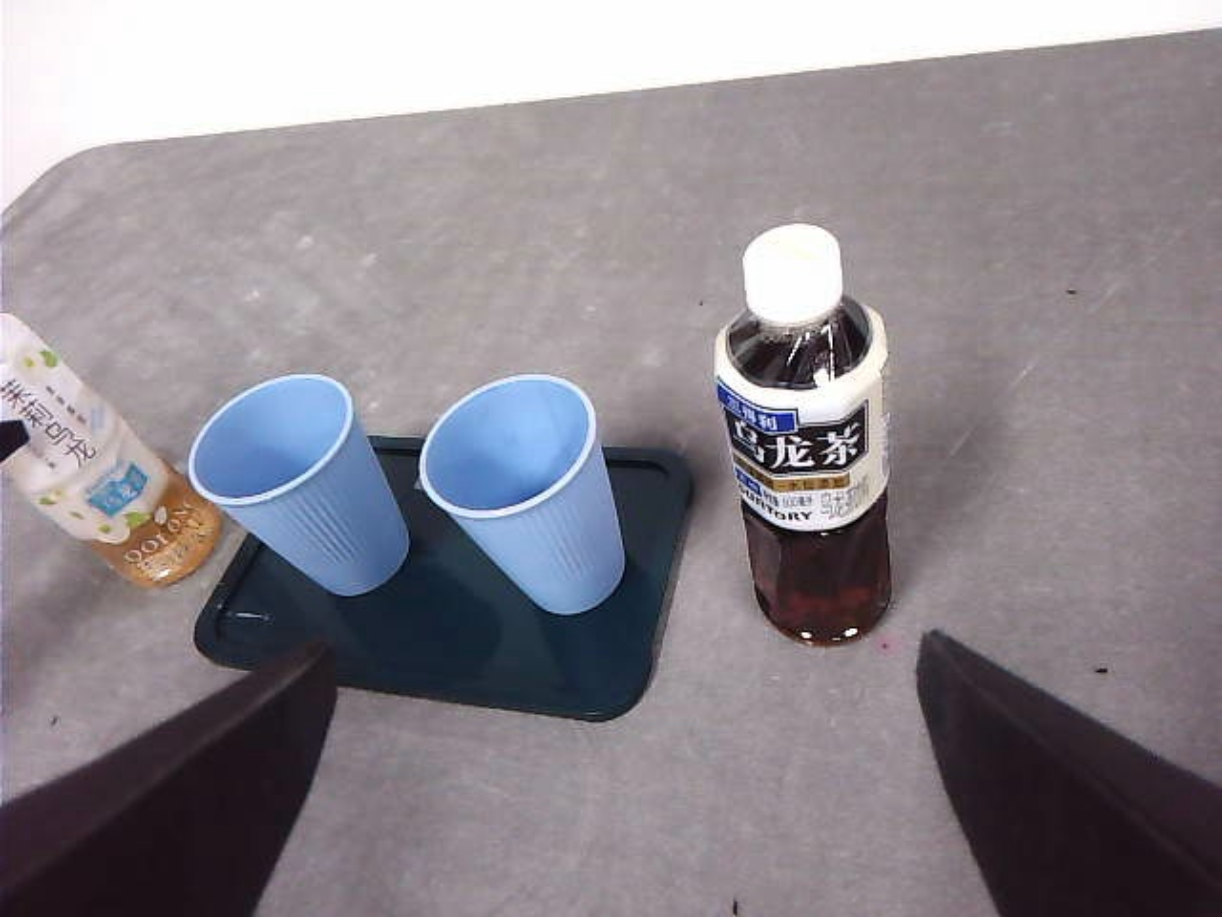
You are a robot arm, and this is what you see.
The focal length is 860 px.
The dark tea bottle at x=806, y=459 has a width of 0.055 m.
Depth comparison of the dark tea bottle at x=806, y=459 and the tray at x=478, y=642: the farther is the tray.
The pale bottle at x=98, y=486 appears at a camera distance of 0.448 m.
